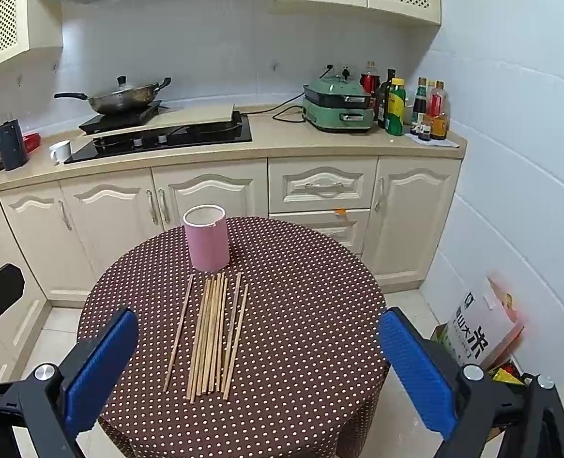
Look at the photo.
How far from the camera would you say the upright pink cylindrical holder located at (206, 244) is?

About 52.8 centimeters from the camera.

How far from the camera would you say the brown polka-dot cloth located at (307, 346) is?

About 42.2 centimeters from the camera.

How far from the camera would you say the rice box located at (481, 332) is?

About 74.6 centimeters from the camera.

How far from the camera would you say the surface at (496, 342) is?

About 67.4 centimeters from the camera.

